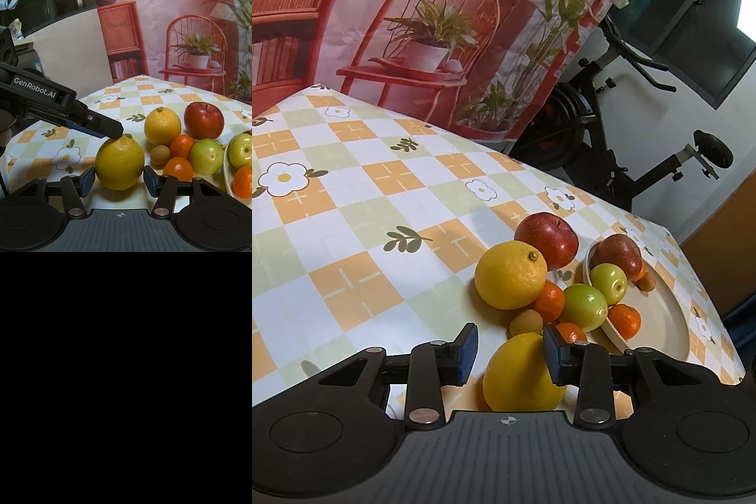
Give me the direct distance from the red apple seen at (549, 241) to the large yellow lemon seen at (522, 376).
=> The red apple seen at (549, 241) and the large yellow lemon seen at (522, 376) are 5.7 in apart.
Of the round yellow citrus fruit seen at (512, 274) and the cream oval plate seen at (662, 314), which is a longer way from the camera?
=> Of the pair the round yellow citrus fruit seen at (512, 274) and the cream oval plate seen at (662, 314), the one farther out is the cream oval plate.
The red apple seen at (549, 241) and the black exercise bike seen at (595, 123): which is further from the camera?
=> Measured from the camera, the farther of the red apple seen at (549, 241) and the black exercise bike seen at (595, 123) is the black exercise bike.
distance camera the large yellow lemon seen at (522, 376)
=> The large yellow lemon seen at (522, 376) sits 5.8 in from the camera.
